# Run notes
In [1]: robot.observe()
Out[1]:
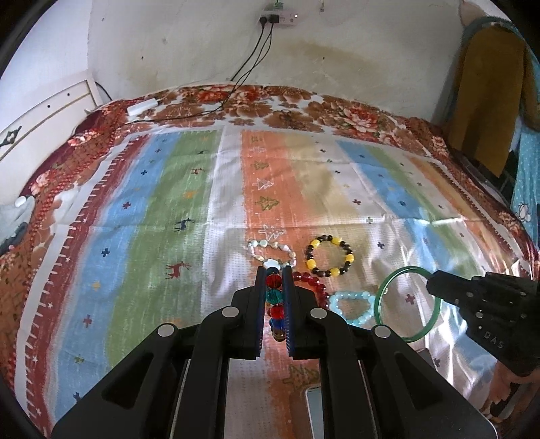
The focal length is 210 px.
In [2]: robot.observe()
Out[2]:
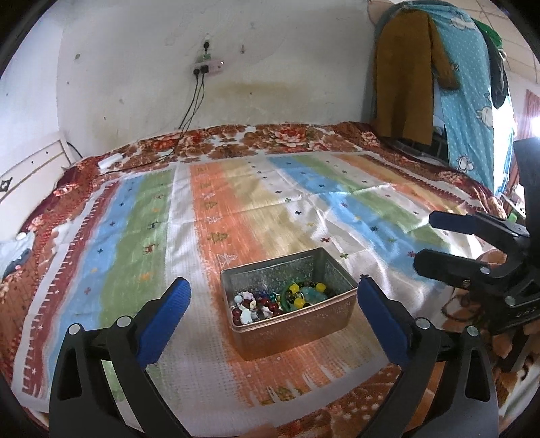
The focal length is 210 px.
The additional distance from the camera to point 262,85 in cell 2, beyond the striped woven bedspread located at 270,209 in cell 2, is 52 cm.
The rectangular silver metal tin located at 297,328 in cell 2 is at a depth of 19 cm.
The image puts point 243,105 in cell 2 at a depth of 105 cm.
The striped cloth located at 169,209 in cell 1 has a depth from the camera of 33 cm.
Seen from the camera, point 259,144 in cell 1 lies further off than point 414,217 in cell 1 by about 13 cm.
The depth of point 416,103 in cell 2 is 83 cm.
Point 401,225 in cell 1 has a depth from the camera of 38 cm.
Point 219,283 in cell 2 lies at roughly 30 cm from the camera.
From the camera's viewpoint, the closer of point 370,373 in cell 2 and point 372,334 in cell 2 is point 370,373 in cell 2.
